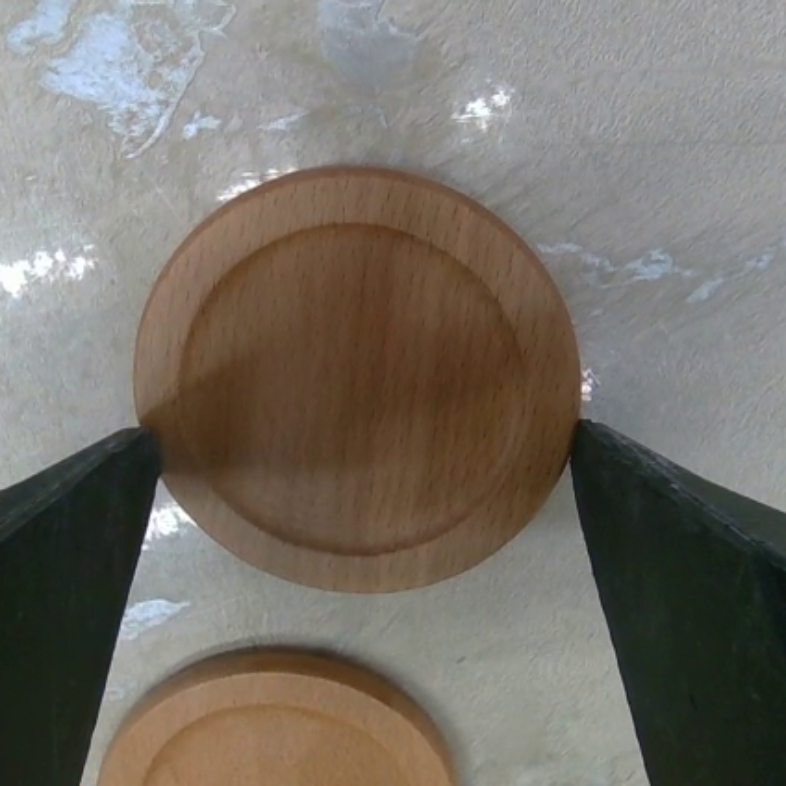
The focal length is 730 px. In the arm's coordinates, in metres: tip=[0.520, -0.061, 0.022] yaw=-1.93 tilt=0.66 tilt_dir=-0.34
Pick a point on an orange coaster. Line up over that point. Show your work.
Orange coaster: pixel (360, 369)
Spot straight below the gripper: (358, 438)
Error right in the image: about 0.000 m
Error up in the image: about 0.014 m
Image right, in the arm's axes = (cos(yaw), sin(yaw)) = (cos(-1.93), sin(-1.93)) = (-0.352, -0.936)
Image up, in the arm's axes = (-sin(yaw), cos(yaw)) = (0.936, -0.352)
Move = error right * image right + error up * image up = 0.000 * (-0.352, -0.936) + 0.014 * (0.936, -0.352) = (0.013, -0.005) m
Goal = tip + move = (0.520, -0.061) + (0.013, -0.005) = (0.533, -0.066) m
Distance to move = sqrt(0.013^2 + (-0.005)^2) = 0.014 m
Lined up before the move (within 0.02 m)? 0.014 < 0.02, so yes
